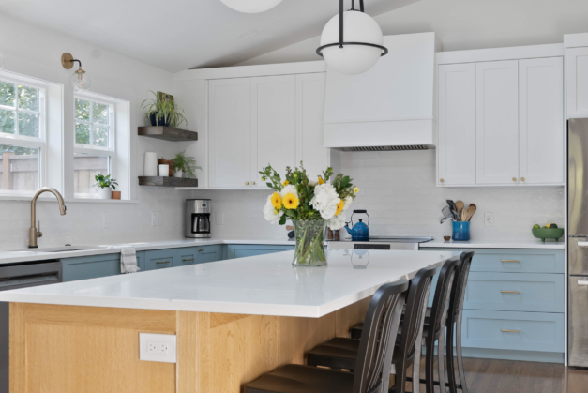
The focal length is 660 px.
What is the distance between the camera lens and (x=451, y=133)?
5.56 m

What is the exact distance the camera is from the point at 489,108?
5.44 m

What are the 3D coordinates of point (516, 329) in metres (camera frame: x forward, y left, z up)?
(5.11, -1.74, -1.04)

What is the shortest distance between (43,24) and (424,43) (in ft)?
9.69

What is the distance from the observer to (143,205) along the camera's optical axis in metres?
5.95

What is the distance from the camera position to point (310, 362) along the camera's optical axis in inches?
103

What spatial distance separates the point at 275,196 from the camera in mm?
3020

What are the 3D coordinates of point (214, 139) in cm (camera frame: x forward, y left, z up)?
(631, 75, 54)

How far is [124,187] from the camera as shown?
5767 millimetres

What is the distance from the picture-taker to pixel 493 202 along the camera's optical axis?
19.0ft

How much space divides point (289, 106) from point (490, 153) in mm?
1835

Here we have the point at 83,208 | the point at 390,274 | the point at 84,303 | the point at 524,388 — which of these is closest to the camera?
the point at 84,303

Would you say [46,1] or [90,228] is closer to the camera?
[46,1]

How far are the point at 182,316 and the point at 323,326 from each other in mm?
1231

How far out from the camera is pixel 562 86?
5247 mm

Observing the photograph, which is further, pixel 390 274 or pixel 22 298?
pixel 390 274

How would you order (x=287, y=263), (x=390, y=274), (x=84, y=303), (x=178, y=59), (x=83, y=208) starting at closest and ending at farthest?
1. (x=84, y=303)
2. (x=390, y=274)
3. (x=287, y=263)
4. (x=83, y=208)
5. (x=178, y=59)

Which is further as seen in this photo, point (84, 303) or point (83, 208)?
point (83, 208)

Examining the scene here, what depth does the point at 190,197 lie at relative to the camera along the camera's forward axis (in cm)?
669

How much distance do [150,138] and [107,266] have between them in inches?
75.2

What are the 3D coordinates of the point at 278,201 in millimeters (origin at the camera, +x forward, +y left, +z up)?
(3001, 71, -22)

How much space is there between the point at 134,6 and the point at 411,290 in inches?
136

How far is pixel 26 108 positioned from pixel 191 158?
72.9 inches
